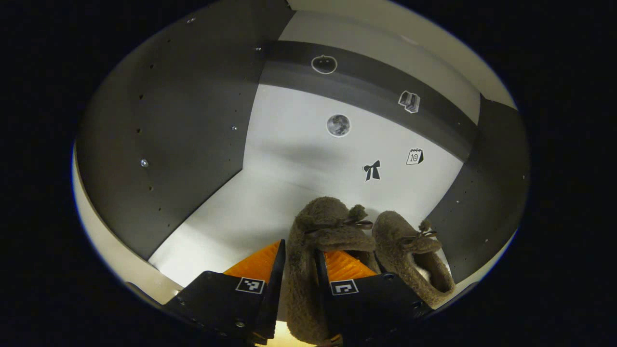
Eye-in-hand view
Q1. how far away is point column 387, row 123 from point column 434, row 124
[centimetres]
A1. 11.1 cm

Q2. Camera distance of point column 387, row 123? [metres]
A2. 0.238 m

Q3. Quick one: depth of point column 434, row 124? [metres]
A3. 0.215 m

